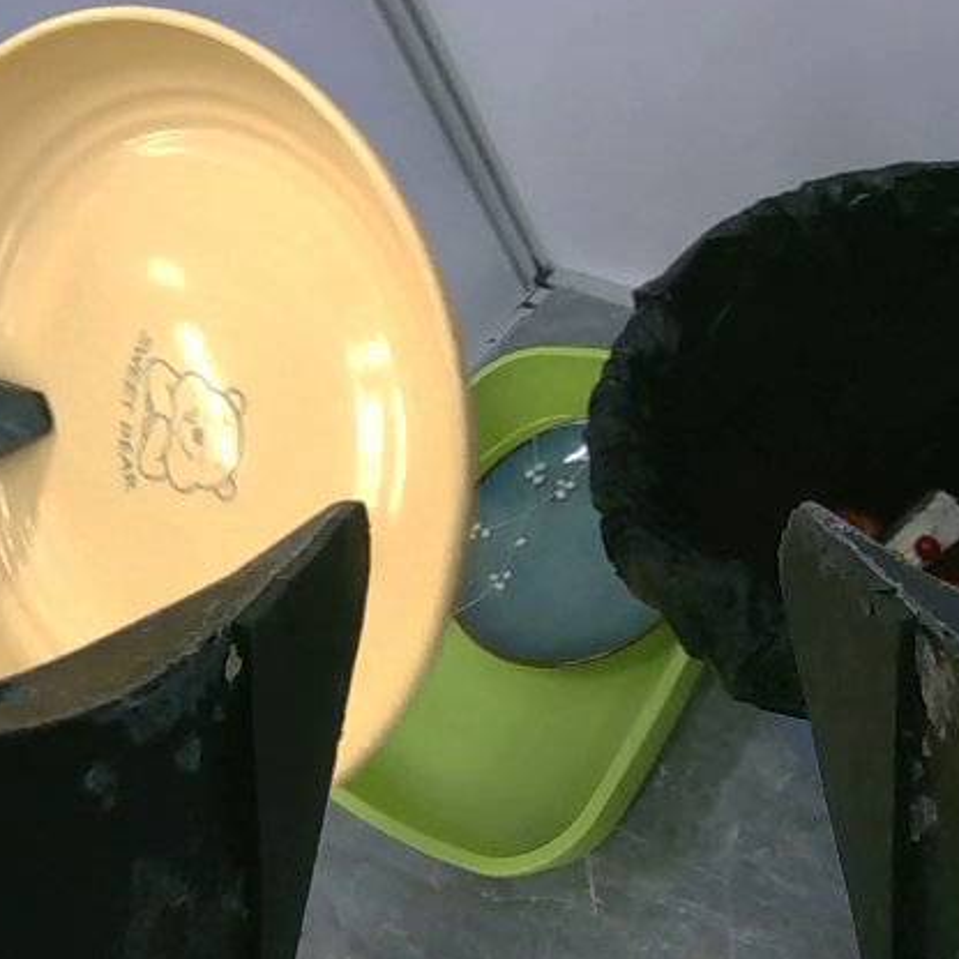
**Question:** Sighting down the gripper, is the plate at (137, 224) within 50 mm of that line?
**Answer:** no

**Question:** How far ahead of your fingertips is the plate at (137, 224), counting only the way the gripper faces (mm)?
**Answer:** 110 mm along the approach axis.

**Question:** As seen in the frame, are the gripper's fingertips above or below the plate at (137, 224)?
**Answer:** The gripper's fingertips appear below the plate at (137, 224) in the frame.

